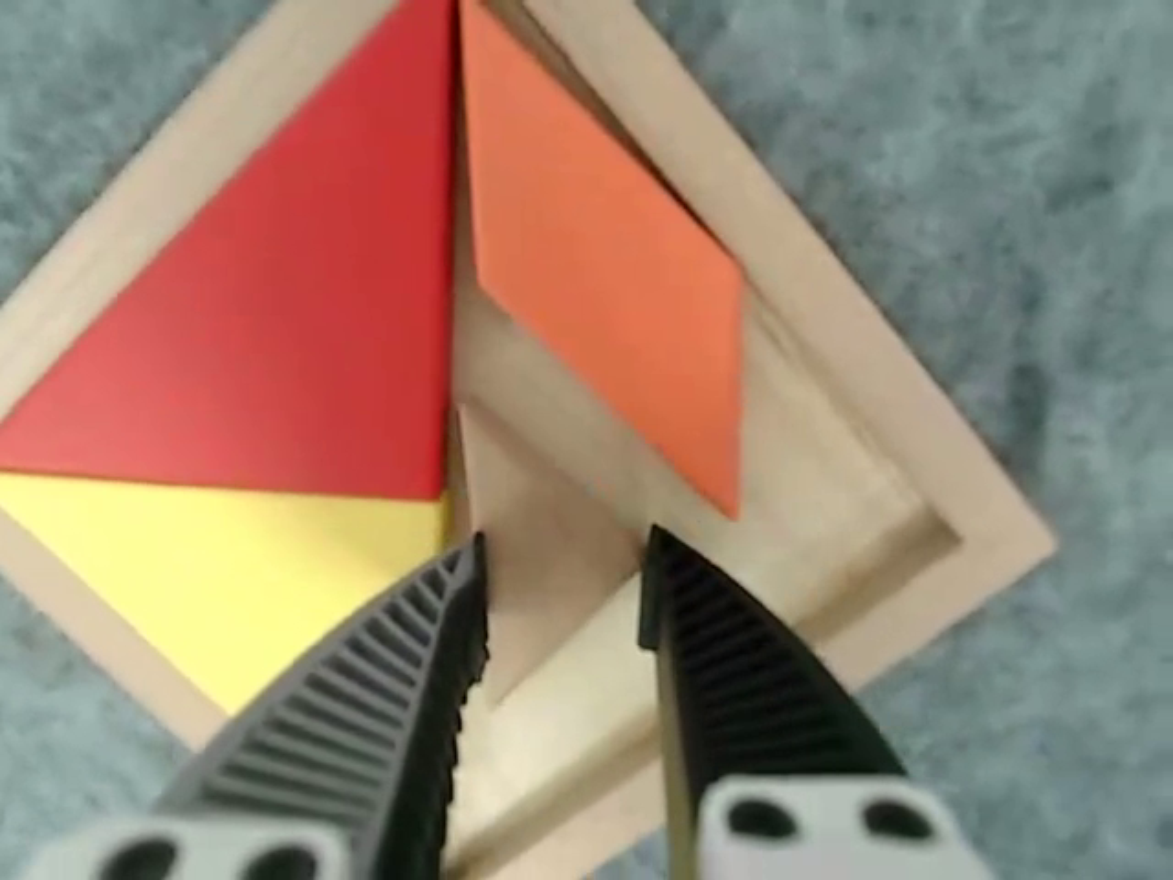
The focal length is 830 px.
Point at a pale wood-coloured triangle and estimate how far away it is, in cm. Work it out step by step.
Pixel: (563, 554)
Endpoints: (487, 551), (635, 538)
Apparent size = sqrt((635 - 487)^2 + (551 - 538)^2) = 149 px
Actual size ≈ 2.3 cm
Depth = focal length * actual size / apparent size = 830 * 2.3 / 149 = 12.8 cm
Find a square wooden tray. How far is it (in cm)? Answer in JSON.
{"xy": [882, 527], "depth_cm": 12.4}
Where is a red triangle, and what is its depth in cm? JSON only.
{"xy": [270, 356], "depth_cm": 11.7}
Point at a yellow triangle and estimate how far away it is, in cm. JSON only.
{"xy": [230, 578], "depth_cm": 12.7}
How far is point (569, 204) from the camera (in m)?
0.111
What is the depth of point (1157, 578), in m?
0.127
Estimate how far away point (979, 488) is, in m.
0.117
